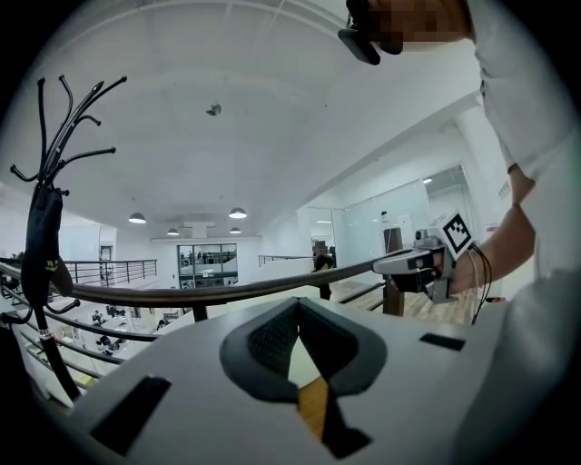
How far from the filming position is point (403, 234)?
2.669 meters

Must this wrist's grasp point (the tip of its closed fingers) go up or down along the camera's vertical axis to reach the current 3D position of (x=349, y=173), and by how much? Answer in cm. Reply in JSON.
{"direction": "up", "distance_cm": 92.4}

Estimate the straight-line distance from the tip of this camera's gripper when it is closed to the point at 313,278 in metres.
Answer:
0.674

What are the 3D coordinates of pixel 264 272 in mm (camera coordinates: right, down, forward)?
(-452, 657, 2139)

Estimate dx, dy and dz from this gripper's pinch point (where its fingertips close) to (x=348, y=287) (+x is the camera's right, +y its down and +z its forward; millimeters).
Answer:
(1579, 1529, 3510)

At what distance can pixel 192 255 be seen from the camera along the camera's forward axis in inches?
224.33

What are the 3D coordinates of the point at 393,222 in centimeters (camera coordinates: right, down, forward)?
(246.5, -25.1, 291.4)

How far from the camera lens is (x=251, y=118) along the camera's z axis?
208.8 centimetres

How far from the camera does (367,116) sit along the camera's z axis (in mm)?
1289

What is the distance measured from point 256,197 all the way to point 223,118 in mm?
3156

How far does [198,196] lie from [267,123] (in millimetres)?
3562

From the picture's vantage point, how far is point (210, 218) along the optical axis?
18.649 feet

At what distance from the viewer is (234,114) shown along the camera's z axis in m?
1.935

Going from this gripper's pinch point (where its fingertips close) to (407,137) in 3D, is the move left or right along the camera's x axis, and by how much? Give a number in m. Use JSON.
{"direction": "right", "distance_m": 1.205}

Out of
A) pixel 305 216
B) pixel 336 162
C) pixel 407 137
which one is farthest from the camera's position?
pixel 305 216

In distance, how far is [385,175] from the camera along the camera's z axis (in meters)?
2.997

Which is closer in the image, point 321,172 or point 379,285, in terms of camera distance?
point 379,285

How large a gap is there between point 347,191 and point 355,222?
41.63 inches

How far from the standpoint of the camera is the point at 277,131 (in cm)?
249.0

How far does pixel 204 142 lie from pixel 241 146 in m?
0.839

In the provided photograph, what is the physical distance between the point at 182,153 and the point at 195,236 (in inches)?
148.65

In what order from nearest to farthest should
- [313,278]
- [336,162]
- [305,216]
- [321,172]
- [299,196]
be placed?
[313,278] < [336,162] < [321,172] < [299,196] < [305,216]

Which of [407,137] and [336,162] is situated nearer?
[407,137]

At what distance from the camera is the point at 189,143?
225.2cm

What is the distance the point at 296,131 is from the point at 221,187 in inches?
114.13

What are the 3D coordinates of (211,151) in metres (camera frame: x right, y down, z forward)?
(-1.883, -1.897, 2.660)

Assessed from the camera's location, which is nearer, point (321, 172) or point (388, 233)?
point (388, 233)
